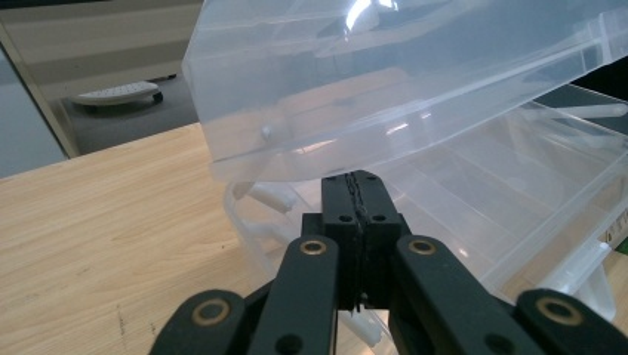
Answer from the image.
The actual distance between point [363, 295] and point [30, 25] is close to 54.5 inches.
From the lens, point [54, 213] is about 13.7 inches away.
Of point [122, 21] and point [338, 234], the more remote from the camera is point [122, 21].
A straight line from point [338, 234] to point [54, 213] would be 15.5 inches long.
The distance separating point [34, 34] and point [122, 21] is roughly 10.2 inches.
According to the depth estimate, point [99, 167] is 16.2 inches from the camera.
